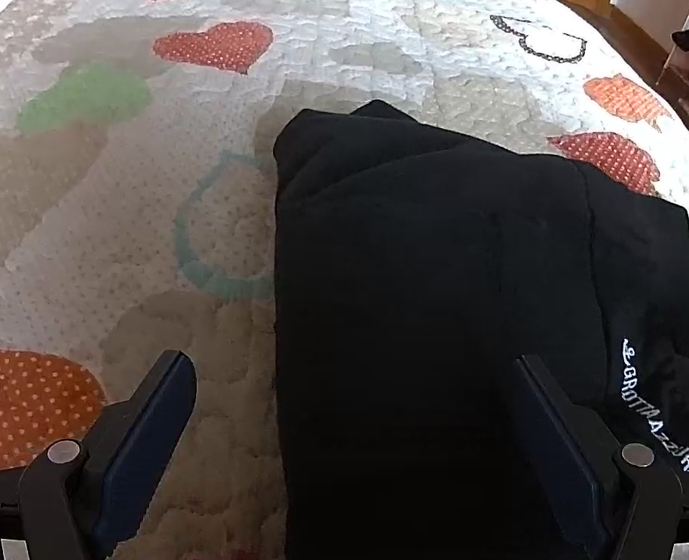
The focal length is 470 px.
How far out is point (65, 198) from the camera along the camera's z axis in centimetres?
20.0

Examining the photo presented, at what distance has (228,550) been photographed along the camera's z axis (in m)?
0.12

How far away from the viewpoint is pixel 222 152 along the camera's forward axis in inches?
9.15

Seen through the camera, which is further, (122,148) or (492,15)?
(492,15)

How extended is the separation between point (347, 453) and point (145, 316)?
0.322 feet

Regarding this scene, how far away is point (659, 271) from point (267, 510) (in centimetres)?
17.3

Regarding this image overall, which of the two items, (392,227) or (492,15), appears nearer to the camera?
(392,227)

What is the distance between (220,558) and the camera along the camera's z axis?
0.12 metres

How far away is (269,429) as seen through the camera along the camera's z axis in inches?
6.00

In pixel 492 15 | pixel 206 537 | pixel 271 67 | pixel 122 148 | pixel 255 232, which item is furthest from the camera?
pixel 492 15

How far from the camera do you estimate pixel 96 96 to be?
10.04 inches

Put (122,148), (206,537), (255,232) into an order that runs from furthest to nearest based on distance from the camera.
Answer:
(122,148) → (255,232) → (206,537)

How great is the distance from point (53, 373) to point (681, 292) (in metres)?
0.25

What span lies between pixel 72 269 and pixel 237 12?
0.931ft

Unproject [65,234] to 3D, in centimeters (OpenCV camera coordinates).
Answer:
(-12.9, -1.9, 18.7)

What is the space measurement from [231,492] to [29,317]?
109 millimetres

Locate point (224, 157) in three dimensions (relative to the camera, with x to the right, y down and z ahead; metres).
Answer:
(-0.063, -0.063, 0.231)

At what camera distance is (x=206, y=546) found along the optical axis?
0.12m

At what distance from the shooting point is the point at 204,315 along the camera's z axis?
17.4cm

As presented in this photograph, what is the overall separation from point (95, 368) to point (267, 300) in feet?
0.24

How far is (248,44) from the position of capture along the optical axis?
315mm

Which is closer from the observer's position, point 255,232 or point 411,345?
point 411,345

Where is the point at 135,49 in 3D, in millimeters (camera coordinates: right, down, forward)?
(-161, -172, 296)
